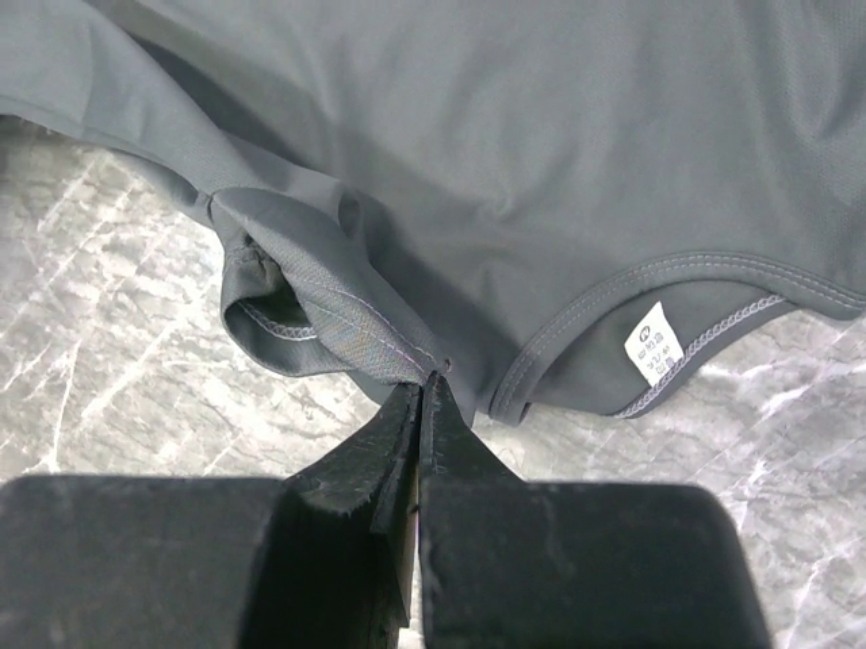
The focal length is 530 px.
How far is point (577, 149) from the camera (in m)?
0.23
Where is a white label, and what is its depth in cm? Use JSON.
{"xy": [652, 340], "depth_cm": 23.1}
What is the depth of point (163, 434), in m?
0.32
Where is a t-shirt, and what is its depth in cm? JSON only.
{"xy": [541, 150], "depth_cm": 23.6}
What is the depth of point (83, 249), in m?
0.32
